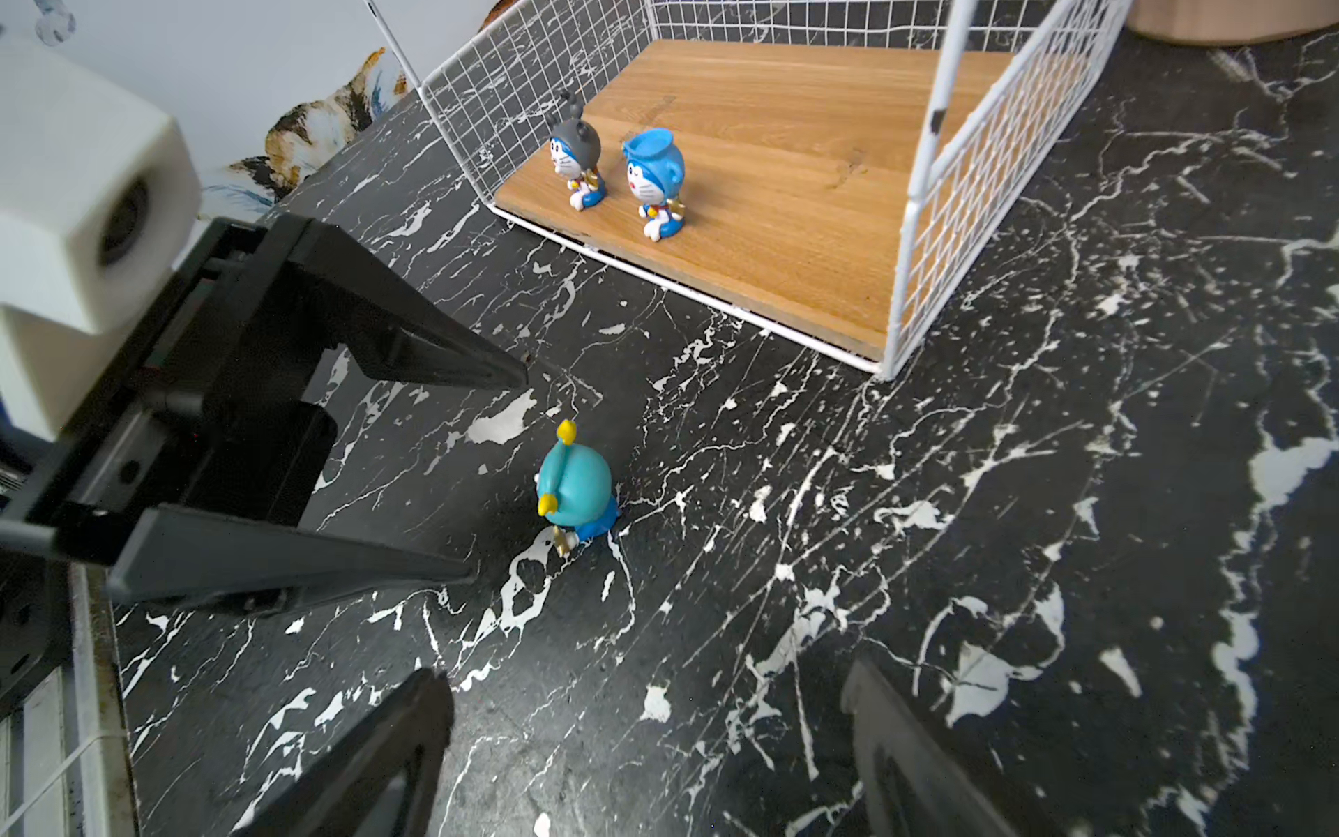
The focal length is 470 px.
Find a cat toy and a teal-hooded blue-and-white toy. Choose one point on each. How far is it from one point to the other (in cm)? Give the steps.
Cat toy: pixel (574, 144), depth ≈ 26.0 cm
Teal-hooded blue-and-white toy: pixel (579, 503), depth ≈ 16.1 cm
Difference in the image plane ≈ 17.2 cm
Depth difference = 26.0 − 16.1 = 9.9 cm
Total distance = √(difference in the image plane² + depth difference²) = √(17.2² + 9.9²) = 19.8 cm
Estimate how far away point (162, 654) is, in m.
0.240
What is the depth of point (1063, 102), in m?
0.217
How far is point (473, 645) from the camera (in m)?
0.191
